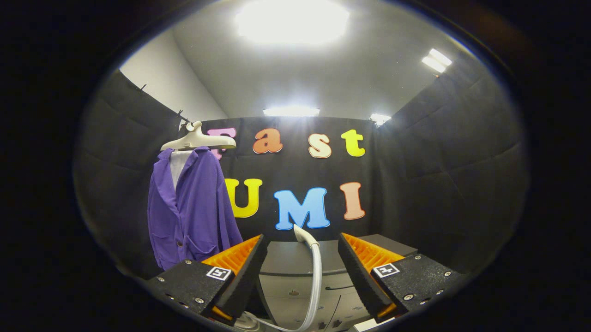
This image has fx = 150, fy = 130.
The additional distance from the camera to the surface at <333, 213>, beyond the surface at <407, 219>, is 248 mm.
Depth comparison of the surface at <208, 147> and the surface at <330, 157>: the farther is the surface at <330, 157>.
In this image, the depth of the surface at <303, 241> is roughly 585 mm.
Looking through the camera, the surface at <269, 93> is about 2607 mm away.
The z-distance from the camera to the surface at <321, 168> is 1023 mm.
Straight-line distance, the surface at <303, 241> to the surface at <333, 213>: 389 mm.
